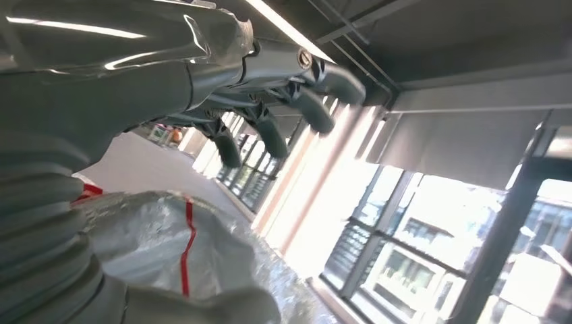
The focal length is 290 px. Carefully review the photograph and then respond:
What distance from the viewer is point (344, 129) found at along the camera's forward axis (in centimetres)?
242.5

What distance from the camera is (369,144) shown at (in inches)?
95.02

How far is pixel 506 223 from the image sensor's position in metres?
1.586
